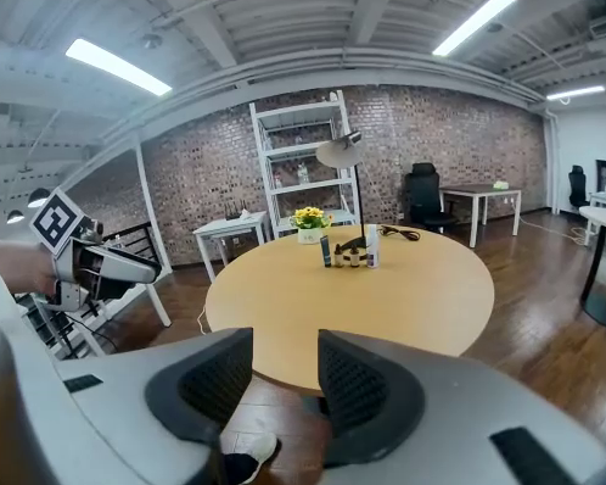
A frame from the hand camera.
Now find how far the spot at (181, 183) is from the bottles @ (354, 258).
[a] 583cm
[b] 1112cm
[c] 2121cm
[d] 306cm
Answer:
[d]
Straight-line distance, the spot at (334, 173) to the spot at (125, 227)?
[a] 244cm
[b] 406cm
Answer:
[b]
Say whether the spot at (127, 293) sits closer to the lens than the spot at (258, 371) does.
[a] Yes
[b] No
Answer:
[b]
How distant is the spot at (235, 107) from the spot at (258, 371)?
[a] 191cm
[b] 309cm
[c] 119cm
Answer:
[b]
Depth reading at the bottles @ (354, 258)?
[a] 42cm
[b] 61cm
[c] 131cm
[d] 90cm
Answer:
[b]
